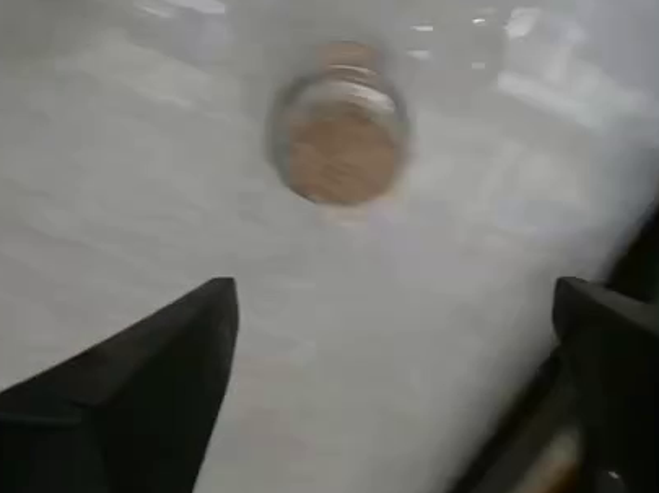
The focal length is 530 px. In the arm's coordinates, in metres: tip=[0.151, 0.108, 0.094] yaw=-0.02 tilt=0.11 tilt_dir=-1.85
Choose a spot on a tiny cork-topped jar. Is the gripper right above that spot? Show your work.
Tiny cork-topped jar: at (339, 127)
Going straight down, the gripper lands at: (390, 158)
Error right in the picture ~ -0.017 m
Error up in the picture ~ 0.012 m
Picture right, in the arm's axes = (cos(yaw), sin(yaw)) = (cos(-0.02), sin(-0.02)) = (1.000, -0.020)
Picture up, in the arm's axes = (-sin(yaw), cos(yaw)) = (0.020, 1.000)
Move = error right * picture right + error up * picture up = -0.017 * (1.000, -0.020) + 0.012 * (0.020, 1.000) = (-0.017, 0.012) m
Target = tip + move = (0.151, 0.108) + (-0.017, 0.012) = (0.134, 0.120) m
Length of the move = sqrt((-0.017)**2 + 0.012**2) = 0.021 m
Lined up (within 0.02 m)? 0.021 >= 0.02, so no
